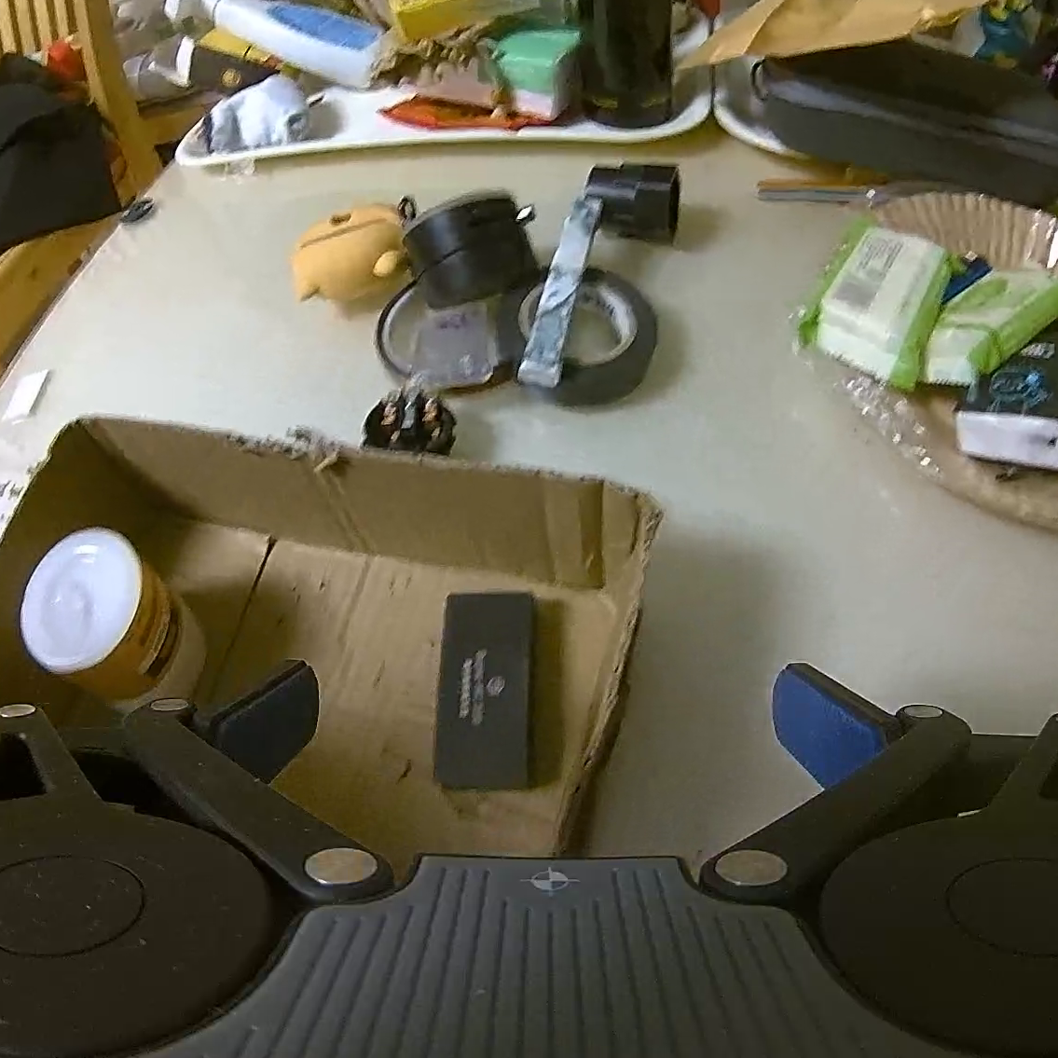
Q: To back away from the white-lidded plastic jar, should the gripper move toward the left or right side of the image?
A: right
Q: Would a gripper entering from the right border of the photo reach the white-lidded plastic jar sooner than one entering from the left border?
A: no
